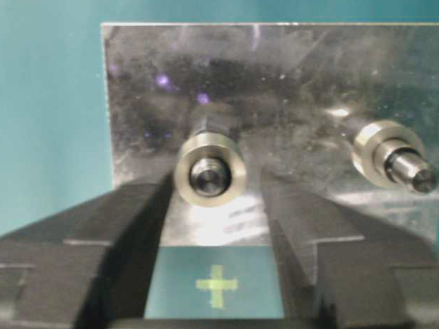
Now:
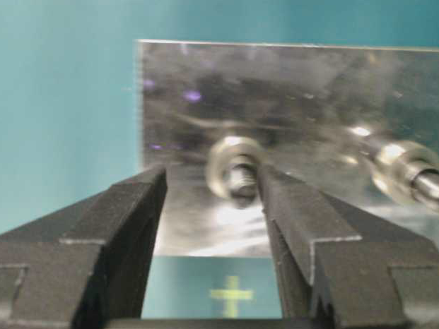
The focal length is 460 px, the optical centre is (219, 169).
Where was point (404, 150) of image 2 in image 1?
[379, 129]
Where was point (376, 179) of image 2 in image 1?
[354, 161]
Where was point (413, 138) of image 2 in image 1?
[391, 116]
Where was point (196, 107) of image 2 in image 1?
[164, 92]
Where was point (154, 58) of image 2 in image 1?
[118, 42]
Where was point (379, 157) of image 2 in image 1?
[356, 138]
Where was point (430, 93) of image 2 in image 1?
[408, 69]
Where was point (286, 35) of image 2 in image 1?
[258, 14]
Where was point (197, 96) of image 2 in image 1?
[165, 80]
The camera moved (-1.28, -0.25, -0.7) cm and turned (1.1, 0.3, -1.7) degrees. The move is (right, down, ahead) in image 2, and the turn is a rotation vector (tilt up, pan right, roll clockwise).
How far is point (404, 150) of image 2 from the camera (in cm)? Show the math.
Same point in image 1: (379, 129)
Lens distortion: small
Corrected for the turn = (379, 129) rotated by (-1.1, -0.3, 1.7) degrees = (377, 143)
Shift in x = 377 - 404 = -27 px
Pixels from centre = 377 - 219 = 158 px
Depth = (focal length * move right - pixels from centre * move ahead) / shift = (460 * (-1.28) - 158 * (-0.7)) / (-27) = (-588.8 - (-110.6)) / (-27) = -478.2 / (-27) = 17.7 cm
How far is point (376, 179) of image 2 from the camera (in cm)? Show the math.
Same point in image 1: (354, 161)
Lens distortion: small
Corrected for the turn = (354, 161) rotated by (-1.1, -0.3, 1.7) degrees = (351, 174)
Shift in x = 351 - 376 = -25 px
Pixels from centre = 351 - 219 = 132 px
Depth = (focal length * move right - pixels from centre * move ahead) / shift = (460 * (-1.28) - 132 * (-0.7)) / (-25) = (-588.8 - (-92.4)) / (-25) = -496.4 / (-25) = 19.9 cm
